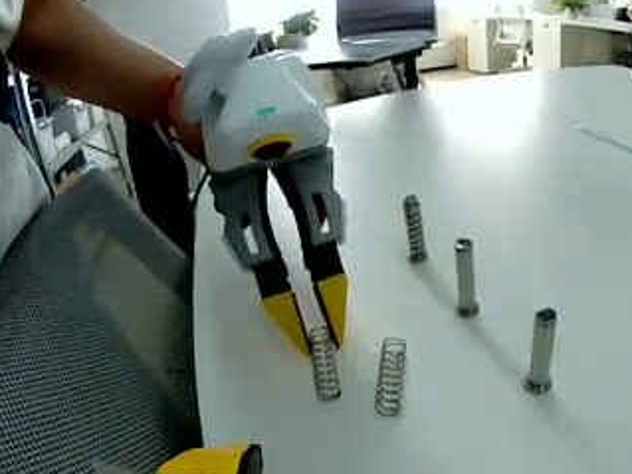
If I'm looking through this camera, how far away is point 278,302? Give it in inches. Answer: It's 10.5 in away.
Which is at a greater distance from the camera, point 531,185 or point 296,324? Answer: point 531,185
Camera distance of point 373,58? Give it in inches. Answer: Its depth is about 32.2 in.
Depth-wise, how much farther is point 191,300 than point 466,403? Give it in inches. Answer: Point 191,300 is 8.5 in farther back.
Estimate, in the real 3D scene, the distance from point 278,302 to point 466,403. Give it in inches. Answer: Best guess: 5.2 in.
